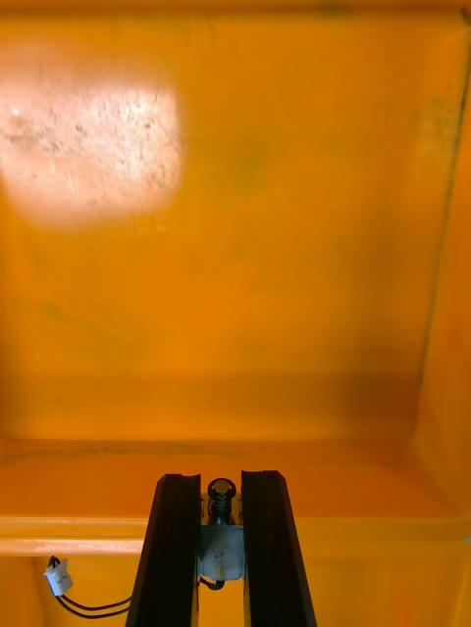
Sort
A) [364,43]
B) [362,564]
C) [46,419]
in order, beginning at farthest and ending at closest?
[362,564] > [46,419] > [364,43]

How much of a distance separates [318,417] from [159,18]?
265 mm

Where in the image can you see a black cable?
(59, 579)

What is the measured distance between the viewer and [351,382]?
0.870ft

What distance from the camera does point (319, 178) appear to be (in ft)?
0.749

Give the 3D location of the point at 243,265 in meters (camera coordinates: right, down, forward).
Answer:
(0.011, -0.024, 0.243)

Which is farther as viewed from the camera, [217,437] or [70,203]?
[217,437]

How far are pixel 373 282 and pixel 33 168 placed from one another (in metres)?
0.220

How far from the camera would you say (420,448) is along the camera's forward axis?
266mm

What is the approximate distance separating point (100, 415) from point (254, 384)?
113 mm

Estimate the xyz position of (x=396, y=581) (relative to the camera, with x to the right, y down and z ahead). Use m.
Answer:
(0.141, 0.230, 0.315)

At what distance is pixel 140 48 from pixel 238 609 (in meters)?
0.423

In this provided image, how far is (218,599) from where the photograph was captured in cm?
32.3

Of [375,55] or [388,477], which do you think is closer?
[375,55]

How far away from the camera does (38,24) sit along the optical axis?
207 millimetres

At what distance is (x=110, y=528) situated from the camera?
22.1 cm

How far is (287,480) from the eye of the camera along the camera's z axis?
24.7cm

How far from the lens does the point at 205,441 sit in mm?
279
